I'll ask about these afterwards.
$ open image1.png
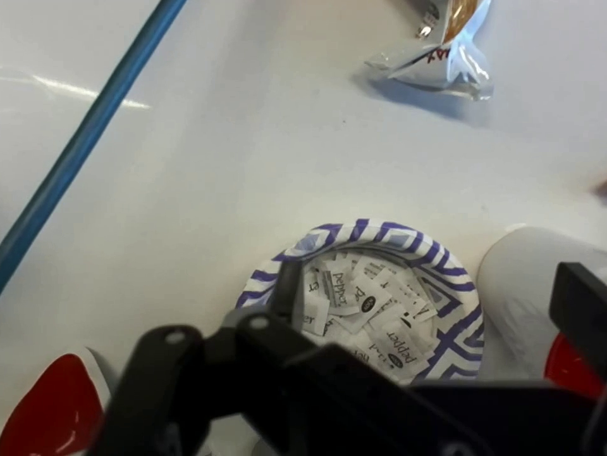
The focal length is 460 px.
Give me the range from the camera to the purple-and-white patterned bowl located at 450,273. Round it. Approx. 26 centimeters
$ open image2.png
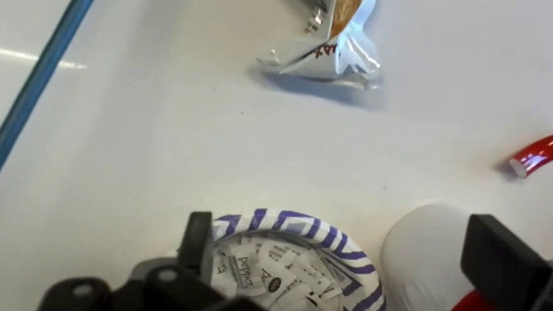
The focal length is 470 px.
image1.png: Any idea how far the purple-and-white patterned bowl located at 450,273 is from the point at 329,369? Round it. Approx. 18 centimeters
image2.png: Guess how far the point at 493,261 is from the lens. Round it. Approx. 14 centimeters
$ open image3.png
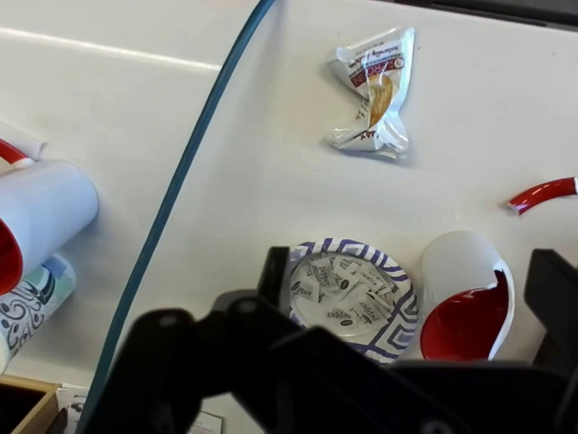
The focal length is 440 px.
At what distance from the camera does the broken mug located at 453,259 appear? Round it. Approx. 34 centimeters
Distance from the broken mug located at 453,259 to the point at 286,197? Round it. Approx. 16 centimeters
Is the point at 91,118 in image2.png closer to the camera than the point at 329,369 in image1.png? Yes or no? No
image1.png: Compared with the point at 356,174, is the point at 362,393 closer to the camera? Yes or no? Yes
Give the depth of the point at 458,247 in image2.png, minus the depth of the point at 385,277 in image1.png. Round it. -4 centimeters
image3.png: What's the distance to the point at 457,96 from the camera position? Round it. Approx. 34 centimeters
